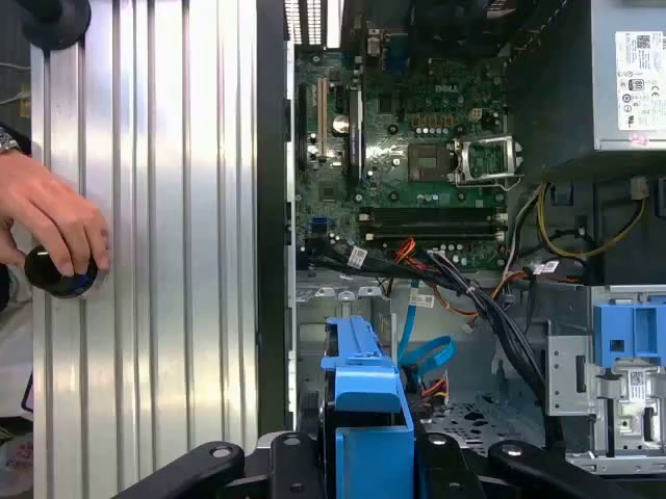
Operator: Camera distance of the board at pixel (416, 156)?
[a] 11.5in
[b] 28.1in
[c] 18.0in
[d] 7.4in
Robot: [c] 18.0in
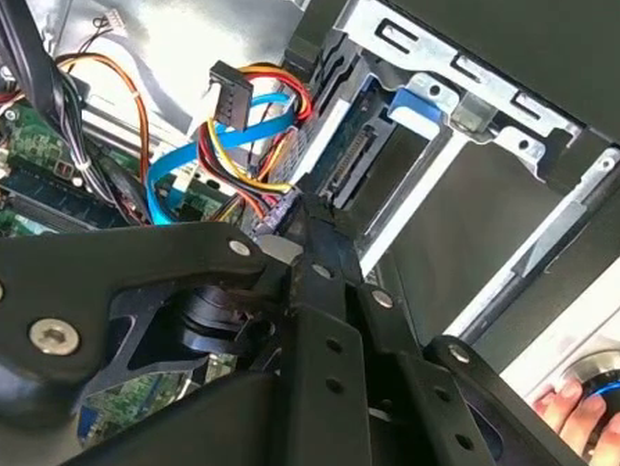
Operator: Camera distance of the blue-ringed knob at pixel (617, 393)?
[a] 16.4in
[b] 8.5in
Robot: [a] 16.4in
